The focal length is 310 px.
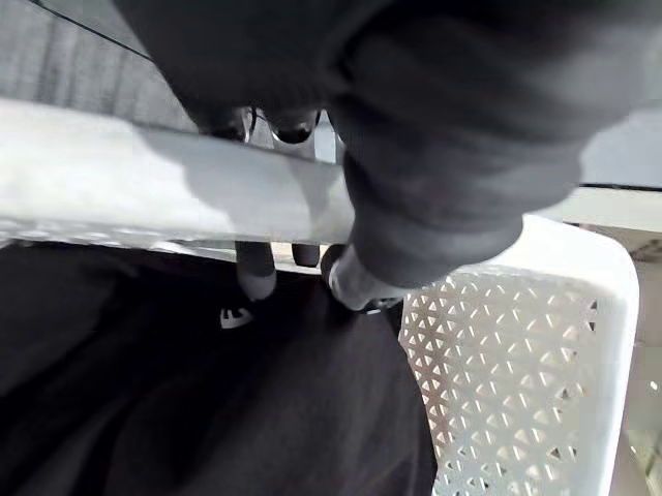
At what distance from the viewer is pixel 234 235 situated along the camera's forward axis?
7.6cm

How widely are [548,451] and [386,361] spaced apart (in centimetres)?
8.9

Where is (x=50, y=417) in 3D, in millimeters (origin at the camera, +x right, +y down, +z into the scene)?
(-96, 53, 103)

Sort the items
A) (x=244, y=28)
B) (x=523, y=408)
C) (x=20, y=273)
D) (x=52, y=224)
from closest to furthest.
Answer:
1. (x=244, y=28)
2. (x=52, y=224)
3. (x=20, y=273)
4. (x=523, y=408)

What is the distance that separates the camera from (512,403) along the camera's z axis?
17.0 centimetres

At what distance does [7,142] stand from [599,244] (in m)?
0.17

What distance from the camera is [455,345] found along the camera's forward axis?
19.5 cm

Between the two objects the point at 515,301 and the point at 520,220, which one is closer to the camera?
the point at 520,220

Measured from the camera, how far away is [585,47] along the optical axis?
35 millimetres

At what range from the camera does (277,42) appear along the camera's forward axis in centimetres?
4.5

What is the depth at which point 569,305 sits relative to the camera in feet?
0.50

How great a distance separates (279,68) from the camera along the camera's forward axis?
0.165ft

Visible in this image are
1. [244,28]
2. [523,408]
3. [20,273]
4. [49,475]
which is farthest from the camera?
[523,408]

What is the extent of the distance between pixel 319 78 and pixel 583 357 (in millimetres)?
169

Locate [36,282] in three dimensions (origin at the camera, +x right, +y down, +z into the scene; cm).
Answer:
(-12.3, 1.0, 12.7)

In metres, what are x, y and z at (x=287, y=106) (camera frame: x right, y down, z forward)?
(-0.010, -0.030, 0.061)

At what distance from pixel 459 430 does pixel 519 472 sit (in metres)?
0.04

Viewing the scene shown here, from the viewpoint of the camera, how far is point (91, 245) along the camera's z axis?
14.2cm

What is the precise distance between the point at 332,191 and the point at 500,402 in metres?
0.17

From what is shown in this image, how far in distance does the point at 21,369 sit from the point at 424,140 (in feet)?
0.50

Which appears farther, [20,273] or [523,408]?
[523,408]

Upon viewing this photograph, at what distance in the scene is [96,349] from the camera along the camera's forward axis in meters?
0.13
